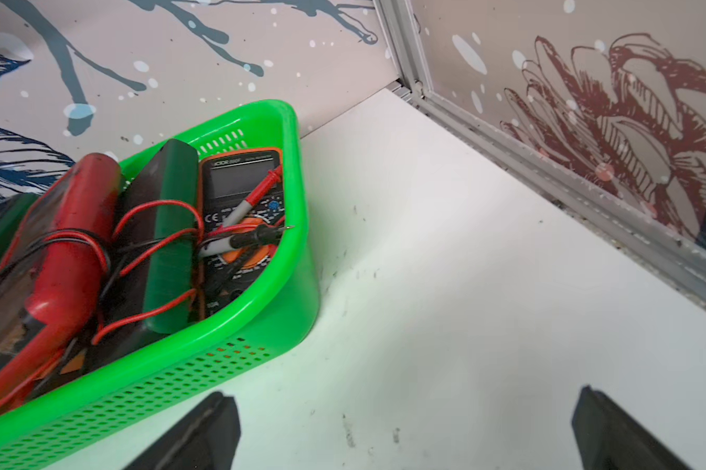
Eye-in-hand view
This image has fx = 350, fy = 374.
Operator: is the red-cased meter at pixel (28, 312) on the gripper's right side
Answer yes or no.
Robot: No.
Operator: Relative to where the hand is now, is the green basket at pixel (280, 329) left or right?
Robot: Left.
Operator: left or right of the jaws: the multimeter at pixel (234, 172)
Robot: Left.
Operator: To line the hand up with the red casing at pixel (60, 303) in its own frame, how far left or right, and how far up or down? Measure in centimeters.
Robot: Left by 20 cm, down by 5 cm.
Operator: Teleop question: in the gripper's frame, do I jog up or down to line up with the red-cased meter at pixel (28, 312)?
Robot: Down.
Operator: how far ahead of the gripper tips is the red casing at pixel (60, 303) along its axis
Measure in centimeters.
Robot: About 10 cm.
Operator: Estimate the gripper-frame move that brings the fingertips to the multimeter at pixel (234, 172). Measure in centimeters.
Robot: Left by 16 cm, down by 3 cm, forward by 24 cm.
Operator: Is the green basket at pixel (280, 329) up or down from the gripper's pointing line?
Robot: Down.
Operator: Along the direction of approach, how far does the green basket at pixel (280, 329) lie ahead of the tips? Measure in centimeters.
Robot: About 12 cm.
